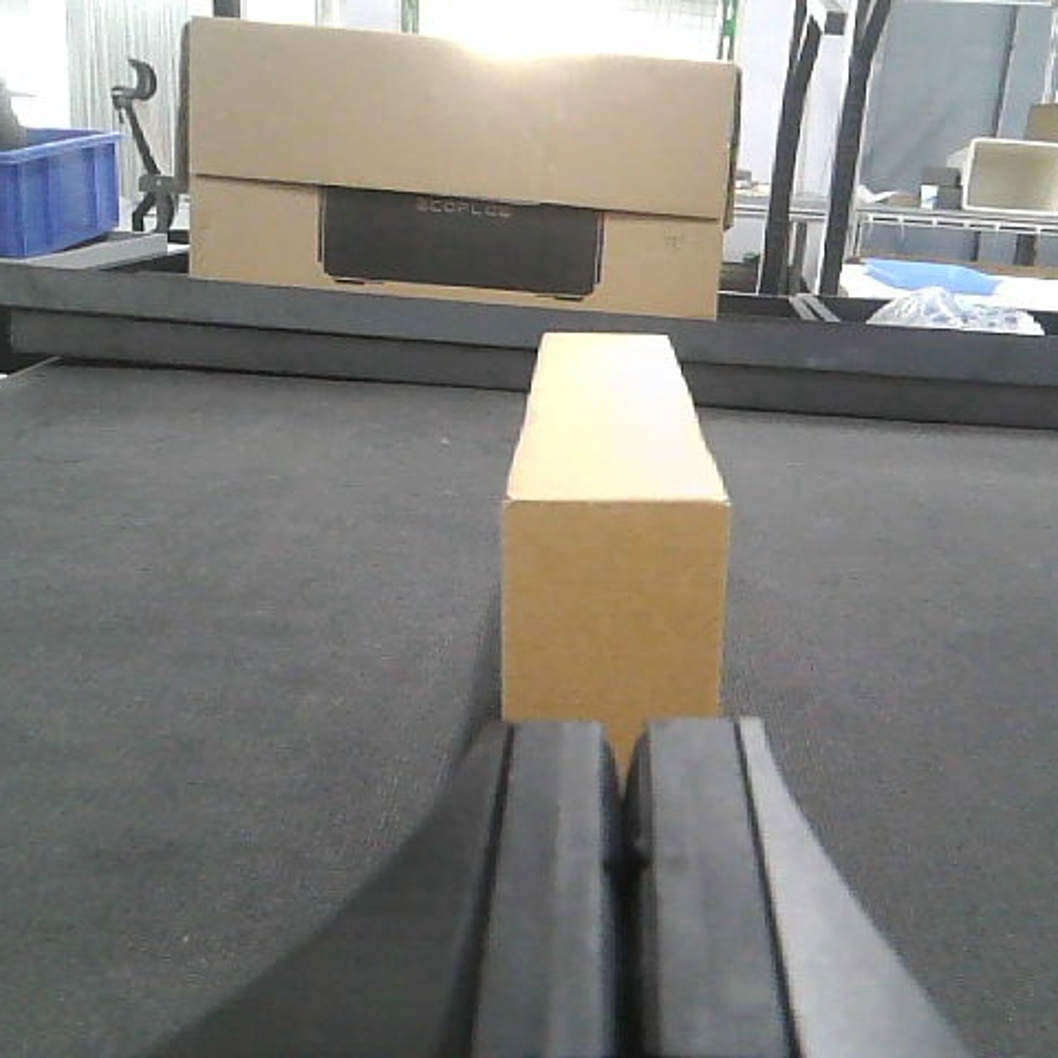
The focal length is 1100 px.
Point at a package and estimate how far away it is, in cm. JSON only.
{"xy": [609, 532], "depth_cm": 25.9}
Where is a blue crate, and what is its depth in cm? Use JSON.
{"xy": [9, 186], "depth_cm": 158.0}
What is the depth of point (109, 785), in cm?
39.2
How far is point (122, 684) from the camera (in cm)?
45.9
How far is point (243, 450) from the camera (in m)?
0.78
